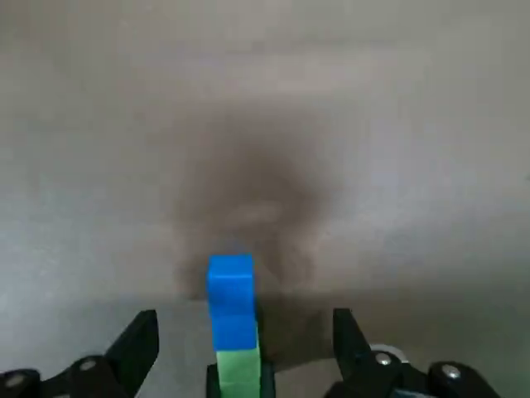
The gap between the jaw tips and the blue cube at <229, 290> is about 3.4cm.
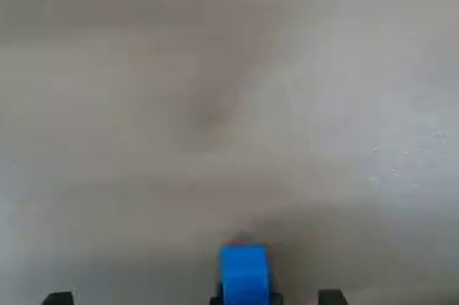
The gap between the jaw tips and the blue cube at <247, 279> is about 3.6cm.
